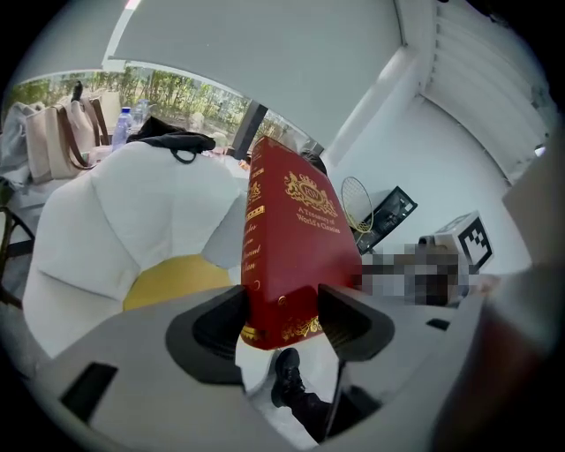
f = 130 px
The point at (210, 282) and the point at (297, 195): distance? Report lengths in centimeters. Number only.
47.9
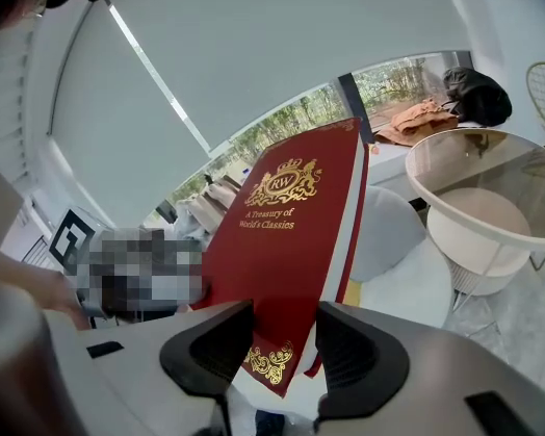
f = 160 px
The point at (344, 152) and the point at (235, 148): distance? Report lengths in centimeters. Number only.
119.7
